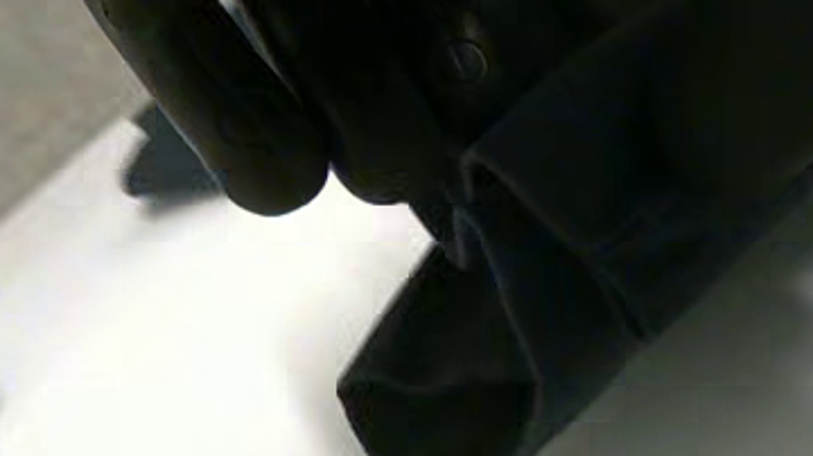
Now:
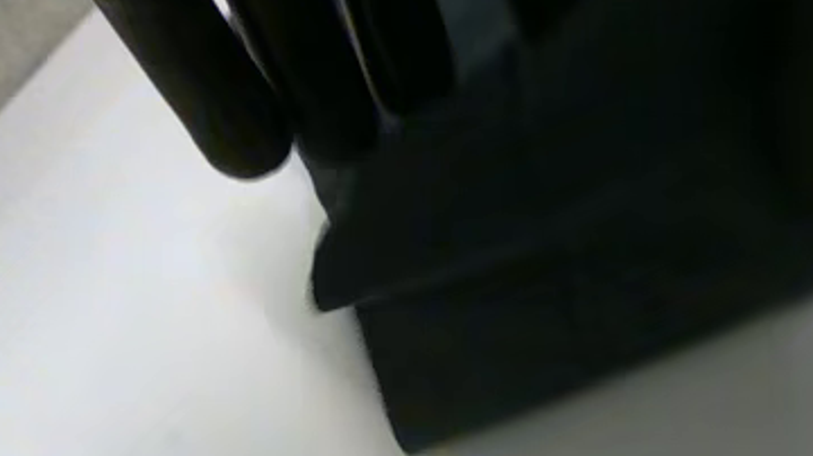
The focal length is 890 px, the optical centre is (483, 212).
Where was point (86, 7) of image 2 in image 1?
hidden
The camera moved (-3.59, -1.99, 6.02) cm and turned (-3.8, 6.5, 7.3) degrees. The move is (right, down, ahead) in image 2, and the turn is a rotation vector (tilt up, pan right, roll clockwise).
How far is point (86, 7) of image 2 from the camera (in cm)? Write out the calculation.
Match in image 1: hidden, so can't triangulate
Estimated depth ≈ 52.0 cm
